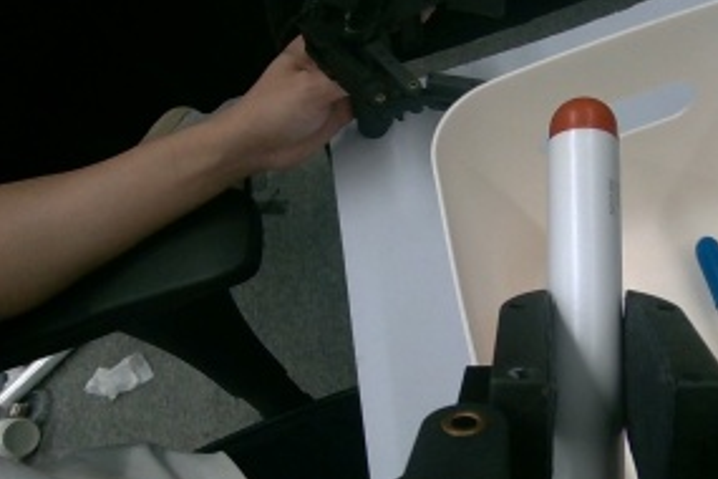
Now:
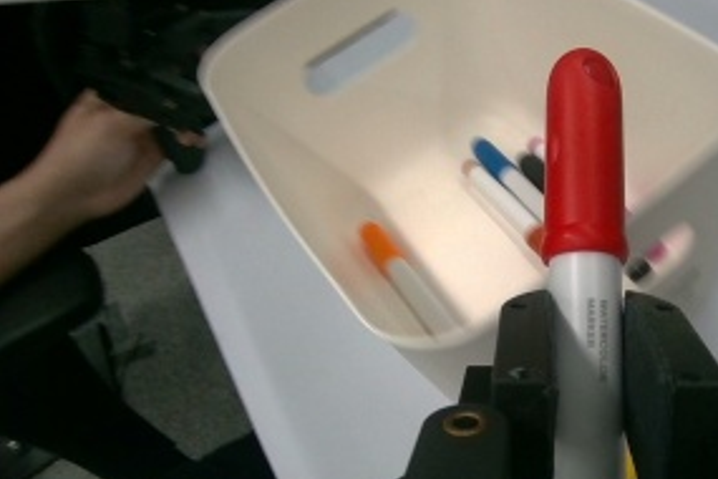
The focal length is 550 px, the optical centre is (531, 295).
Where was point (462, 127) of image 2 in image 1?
[694, 210]
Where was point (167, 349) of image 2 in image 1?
[298, 214]
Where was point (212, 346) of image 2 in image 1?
[338, 227]
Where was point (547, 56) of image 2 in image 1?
out of view
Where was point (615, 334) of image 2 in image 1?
moved
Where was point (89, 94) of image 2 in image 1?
[300, 44]
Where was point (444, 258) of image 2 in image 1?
hidden
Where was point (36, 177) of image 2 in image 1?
[227, 126]
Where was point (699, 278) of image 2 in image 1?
out of view
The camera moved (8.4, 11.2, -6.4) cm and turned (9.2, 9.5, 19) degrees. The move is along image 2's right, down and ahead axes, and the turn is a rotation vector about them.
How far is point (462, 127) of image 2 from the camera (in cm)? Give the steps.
In image 1: (694, 210)
Lens distortion: small
Without the rotation = (694, 210) rotated by (-9.2, -9.5, -19) degrees = (578, 267)
Shift in y = 267 - 127 = 140 px
Pixels from centre = 267 - 295 = -28 px
Depth = (focal length × move down - pixels from centre × move ahead) / shift = (550 × 11.2 - (-28) × (-6.4)) / 140 = (6160 - 179.2) / 140 = 5980.8 / 140 = 42.7 cm
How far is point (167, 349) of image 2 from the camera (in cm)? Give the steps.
In image 1: (298, 214)
Lens distortion: small
Without the rotation = (298, 214) rotated by (-9.2, -9.5, -19) degrees = (182, 402)
Shift in y = 402 - 349 = 53 px
Pixels from centre = 402 - 295 = 107 px
Depth = (focal length × move down - pixels from centre × move ahead) / shift = (550 × 11.2 - 107 × (-6.4)) / 53 = (6160 - (-684.8)) / 53 = 6844.8 / 53 = 129.1 cm
